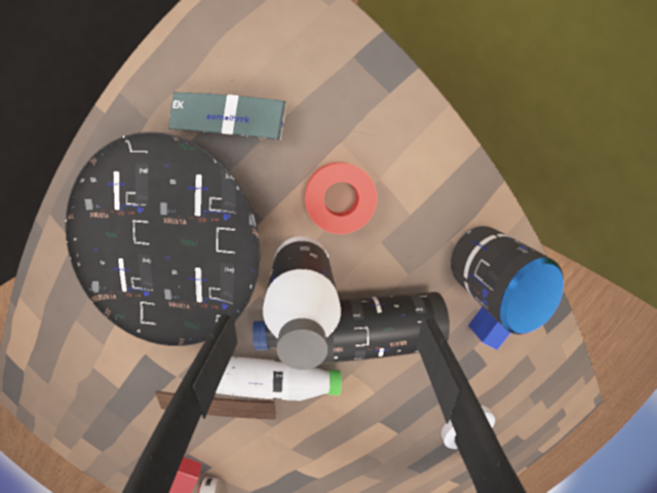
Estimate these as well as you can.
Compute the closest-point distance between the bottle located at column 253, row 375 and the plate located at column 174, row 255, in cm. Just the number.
2.6
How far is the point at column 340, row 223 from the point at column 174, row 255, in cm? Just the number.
17.1
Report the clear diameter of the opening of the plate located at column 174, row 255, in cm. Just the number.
22.0
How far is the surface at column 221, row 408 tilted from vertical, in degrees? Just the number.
90
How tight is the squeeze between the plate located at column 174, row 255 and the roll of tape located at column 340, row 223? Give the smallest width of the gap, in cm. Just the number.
4.7
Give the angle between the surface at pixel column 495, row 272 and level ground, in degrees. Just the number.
90
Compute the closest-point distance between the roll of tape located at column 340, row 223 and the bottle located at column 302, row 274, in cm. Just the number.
1.6
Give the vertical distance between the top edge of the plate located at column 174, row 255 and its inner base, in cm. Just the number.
2.1
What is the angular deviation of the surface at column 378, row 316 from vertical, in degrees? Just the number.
37
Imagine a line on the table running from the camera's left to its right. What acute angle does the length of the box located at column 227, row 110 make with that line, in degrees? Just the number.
10
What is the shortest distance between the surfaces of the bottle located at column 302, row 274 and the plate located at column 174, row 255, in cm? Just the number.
1.2
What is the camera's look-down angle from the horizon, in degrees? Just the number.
71
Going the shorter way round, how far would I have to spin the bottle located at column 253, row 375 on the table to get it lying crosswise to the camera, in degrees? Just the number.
6
